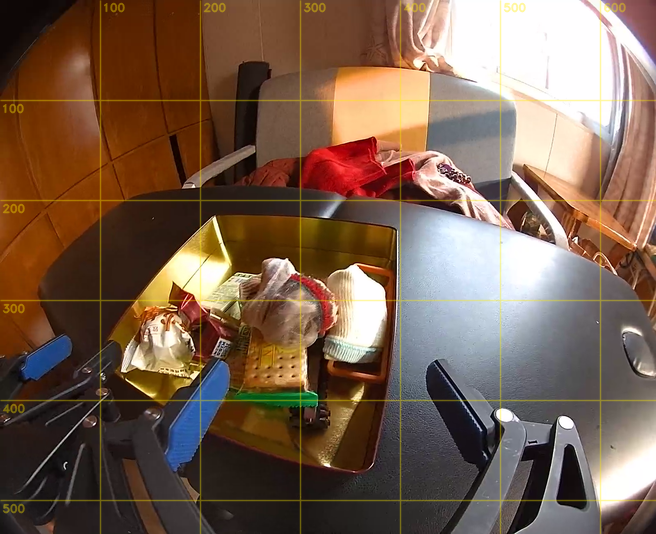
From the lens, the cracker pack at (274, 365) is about 7.0 inches away.
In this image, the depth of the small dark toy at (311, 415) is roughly 6.2 inches.
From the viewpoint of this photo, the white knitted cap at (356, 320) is 7.4 inches away.
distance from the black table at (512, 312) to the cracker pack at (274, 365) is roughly 12.0 inches
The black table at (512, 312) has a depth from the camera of 10.7 inches.
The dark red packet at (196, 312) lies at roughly 8.0 inches from the camera.
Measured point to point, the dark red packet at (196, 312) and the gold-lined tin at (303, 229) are 7.4 inches apart.
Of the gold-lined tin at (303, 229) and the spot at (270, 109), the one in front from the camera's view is the gold-lined tin at (303, 229).
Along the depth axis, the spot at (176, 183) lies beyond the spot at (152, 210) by 22.2 inches.
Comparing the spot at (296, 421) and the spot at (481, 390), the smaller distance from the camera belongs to the spot at (296, 421).
